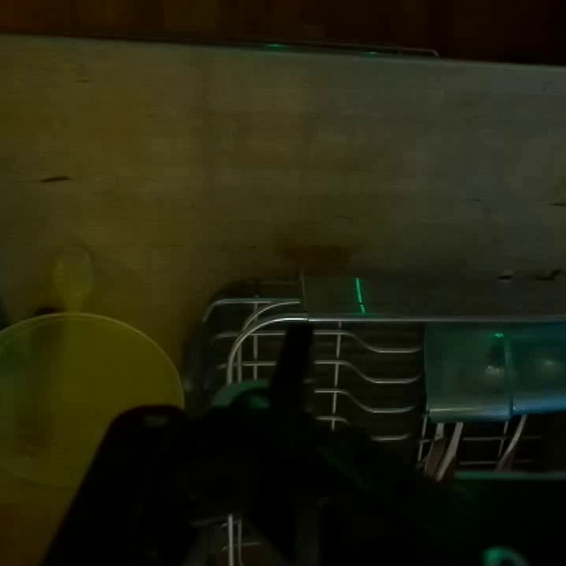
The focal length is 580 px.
The yellow spoon located at (73,275) sits, compared with the teal tumbler located at (553,365), to the left in the photo.
The dish rack located at (464,300) reaches the lime-green bowl located at (67,396) after moving, by the camera's directions, 0.361 meters to the left, 0.091 meters down and 0.059 meters forward.
Sliding the lime-green bowl located at (67,396) over to the yellow spoon located at (73,275) would move it in the image in this vertical direction: up.
The teal tumbler located at (553,365) is the target; the vertical direction the yellow spoon located at (73,275) needs to travel in the image is down.
